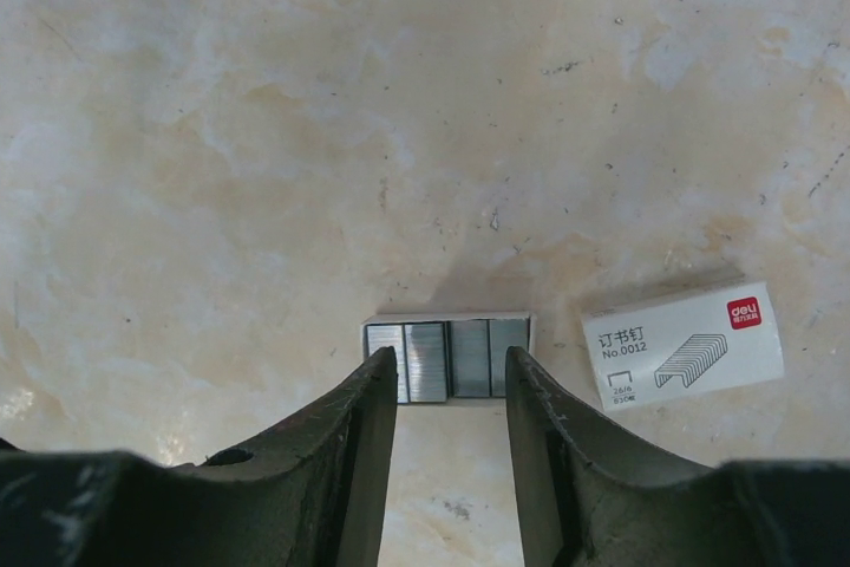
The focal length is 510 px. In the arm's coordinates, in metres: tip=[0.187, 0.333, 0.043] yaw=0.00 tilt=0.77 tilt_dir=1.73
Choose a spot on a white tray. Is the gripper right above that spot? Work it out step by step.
White tray: pixel (465, 354)
Where the gripper would land: (461, 342)
Error right in the image ≈ 0.001 m
Error up in the image ≈ -0.005 m
Image right, in the arm's axes = (cos(yaw), sin(yaw)) = (cos(0.00), sin(0.00)) = (1.000, 0.000)
Image up, in the arm's axes = (-sin(yaw), cos(yaw)) = (0.000, 1.000)
Move = error right * image right + error up * image up = 0.001 * (1.000, 0.000) + (-0.005) * (0.000, 1.000) = (0.001, -0.005) m
Target = tip + move = (0.187, 0.333) + (0.001, -0.005) = (0.188, 0.328) m
Length of the move = sqrt(0.001^2 + (-0.005)^2) = 0.005 m
Lined up (within 0.02 m)? 0.005 < 0.02, so yes
